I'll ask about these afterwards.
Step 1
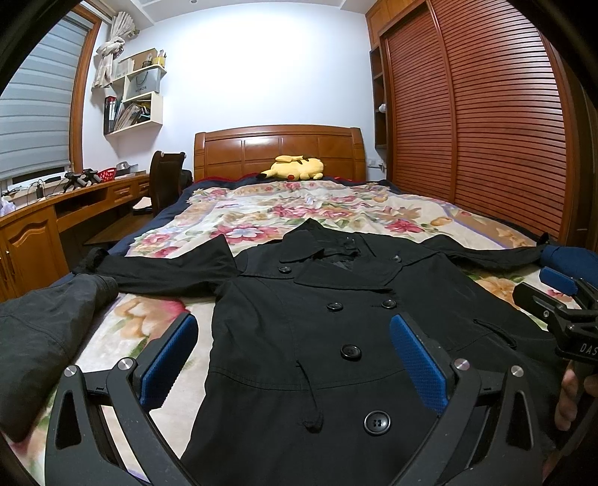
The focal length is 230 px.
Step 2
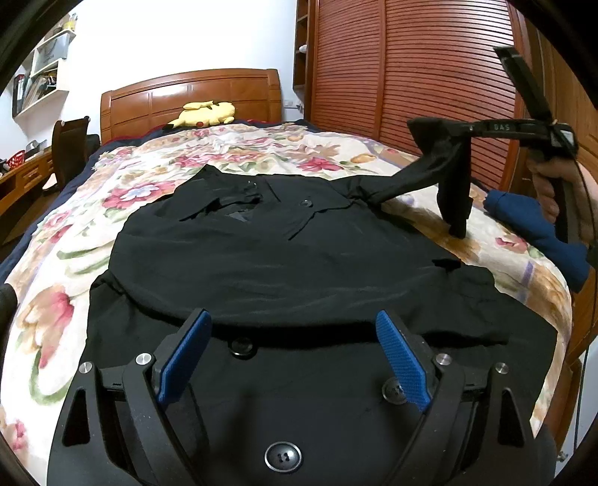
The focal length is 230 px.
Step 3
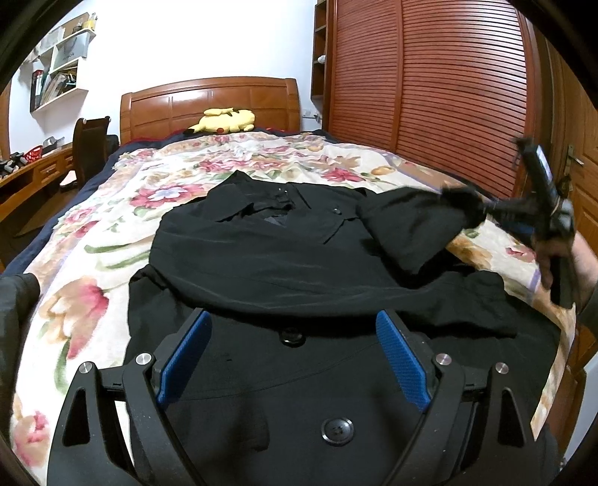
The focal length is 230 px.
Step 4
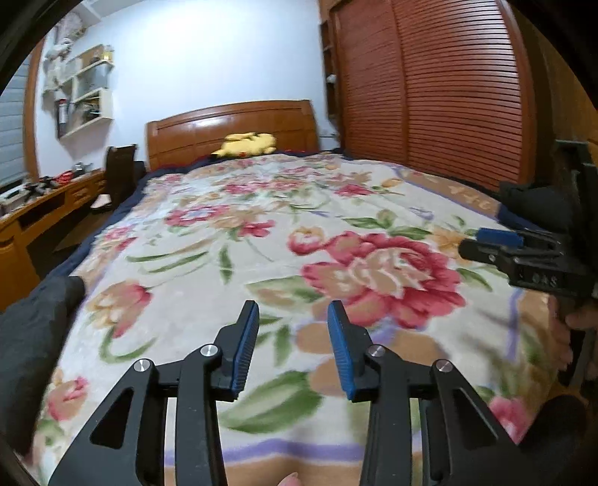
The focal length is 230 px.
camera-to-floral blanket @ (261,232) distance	50.8 cm
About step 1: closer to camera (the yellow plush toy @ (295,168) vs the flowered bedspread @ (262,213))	The flowered bedspread
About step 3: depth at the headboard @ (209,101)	139.1 cm
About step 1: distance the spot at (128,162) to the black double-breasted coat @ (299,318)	229.7 cm
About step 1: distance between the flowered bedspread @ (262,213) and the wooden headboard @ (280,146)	108.2 cm
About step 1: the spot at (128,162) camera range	168.4 cm
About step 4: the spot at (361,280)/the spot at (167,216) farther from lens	The spot at (167,216)
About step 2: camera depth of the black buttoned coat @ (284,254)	28.4 cm
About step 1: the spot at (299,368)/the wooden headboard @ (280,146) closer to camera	The spot at (299,368)
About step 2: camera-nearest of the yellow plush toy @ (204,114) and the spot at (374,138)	The spot at (374,138)
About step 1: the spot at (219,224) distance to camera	73.7 cm
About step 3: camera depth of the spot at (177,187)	59.0 cm
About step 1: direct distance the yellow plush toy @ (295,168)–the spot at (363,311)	147.6 cm
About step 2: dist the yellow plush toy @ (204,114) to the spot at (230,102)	30.9 cm
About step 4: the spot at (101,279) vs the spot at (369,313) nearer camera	The spot at (369,313)
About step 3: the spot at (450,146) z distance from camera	71.4 cm
